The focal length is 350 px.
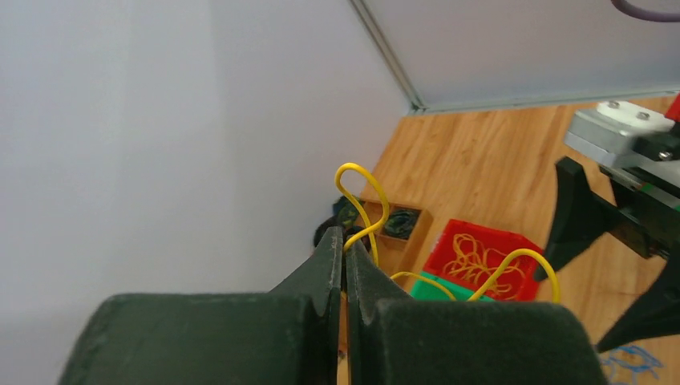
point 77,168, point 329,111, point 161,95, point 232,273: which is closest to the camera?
point 77,168

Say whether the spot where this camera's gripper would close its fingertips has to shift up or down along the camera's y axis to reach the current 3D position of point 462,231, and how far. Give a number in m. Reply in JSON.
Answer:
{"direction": "down", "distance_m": 0.049}

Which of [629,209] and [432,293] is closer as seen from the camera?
[629,209]

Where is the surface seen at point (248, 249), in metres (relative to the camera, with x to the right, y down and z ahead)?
(-0.216, 0.120, 0.771)

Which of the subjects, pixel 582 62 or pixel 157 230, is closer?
pixel 157 230

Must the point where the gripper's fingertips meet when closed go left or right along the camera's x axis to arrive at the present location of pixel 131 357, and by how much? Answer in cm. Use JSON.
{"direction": "left", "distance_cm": 1.9}

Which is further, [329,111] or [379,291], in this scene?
[329,111]

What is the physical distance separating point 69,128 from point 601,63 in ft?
3.385

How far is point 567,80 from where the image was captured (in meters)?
0.821

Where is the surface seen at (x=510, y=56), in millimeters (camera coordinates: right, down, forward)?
(402, -341, 840)

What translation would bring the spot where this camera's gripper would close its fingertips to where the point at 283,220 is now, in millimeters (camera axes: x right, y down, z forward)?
(-148, 39, 677)

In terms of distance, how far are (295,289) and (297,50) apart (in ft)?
2.665

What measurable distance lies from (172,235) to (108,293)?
139 mm

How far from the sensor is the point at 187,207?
668mm

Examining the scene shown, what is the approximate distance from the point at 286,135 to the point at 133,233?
14.71 inches

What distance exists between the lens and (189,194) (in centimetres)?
66.9

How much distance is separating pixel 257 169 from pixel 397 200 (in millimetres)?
363

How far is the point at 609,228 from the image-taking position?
0.301 m

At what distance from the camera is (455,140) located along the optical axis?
0.911m

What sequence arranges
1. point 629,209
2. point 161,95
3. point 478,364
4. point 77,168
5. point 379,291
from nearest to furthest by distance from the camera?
point 478,364 < point 379,291 < point 629,209 < point 77,168 < point 161,95

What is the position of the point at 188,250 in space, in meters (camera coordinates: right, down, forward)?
(-0.310, 0.107, 0.676)

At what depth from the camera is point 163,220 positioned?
25.24 inches

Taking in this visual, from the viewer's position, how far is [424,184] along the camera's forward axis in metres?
0.881

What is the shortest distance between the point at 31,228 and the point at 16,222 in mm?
19

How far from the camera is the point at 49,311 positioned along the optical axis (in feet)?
1.754

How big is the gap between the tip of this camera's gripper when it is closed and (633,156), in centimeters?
18.2

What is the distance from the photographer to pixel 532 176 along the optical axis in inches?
28.57
